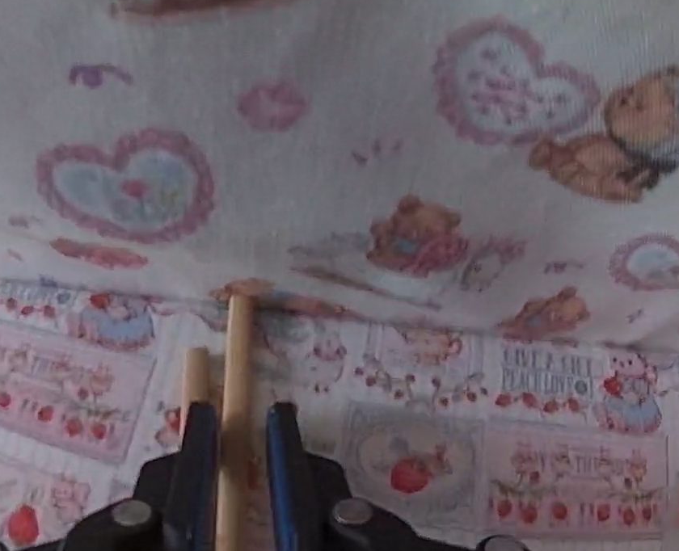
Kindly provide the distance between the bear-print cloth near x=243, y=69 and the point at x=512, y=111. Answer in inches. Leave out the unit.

1.7

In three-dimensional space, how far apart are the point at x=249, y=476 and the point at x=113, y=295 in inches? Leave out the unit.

2.9

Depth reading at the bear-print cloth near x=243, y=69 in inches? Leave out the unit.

2.8

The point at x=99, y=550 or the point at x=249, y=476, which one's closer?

point at x=99, y=550

